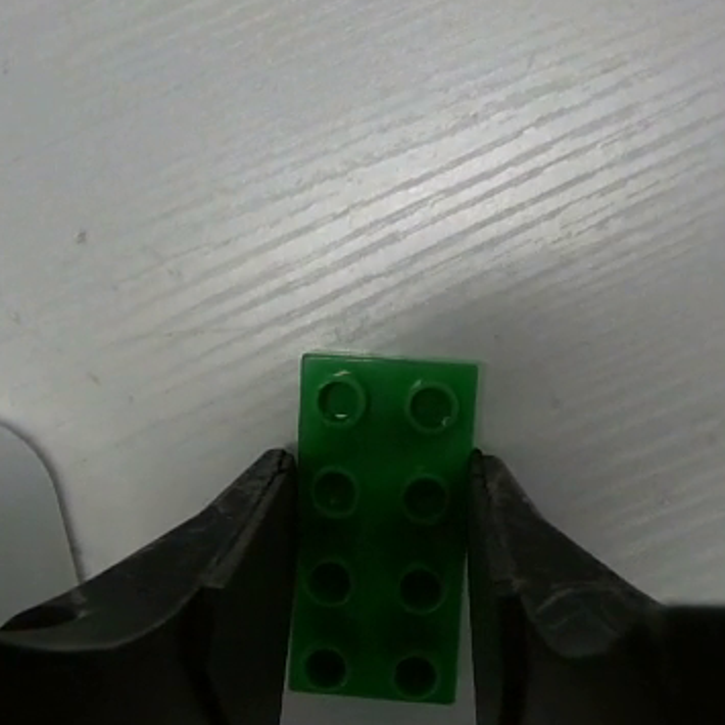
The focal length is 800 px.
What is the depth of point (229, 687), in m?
0.091
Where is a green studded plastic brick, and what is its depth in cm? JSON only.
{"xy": [384, 425], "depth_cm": 13.9}
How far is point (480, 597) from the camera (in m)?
0.120
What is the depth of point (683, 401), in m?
0.147
